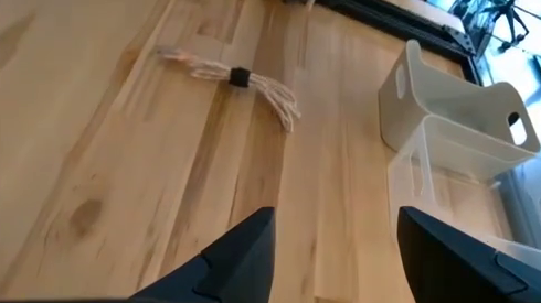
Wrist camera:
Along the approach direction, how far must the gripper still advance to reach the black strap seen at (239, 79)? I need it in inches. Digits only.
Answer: 12.1
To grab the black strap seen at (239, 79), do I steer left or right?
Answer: left
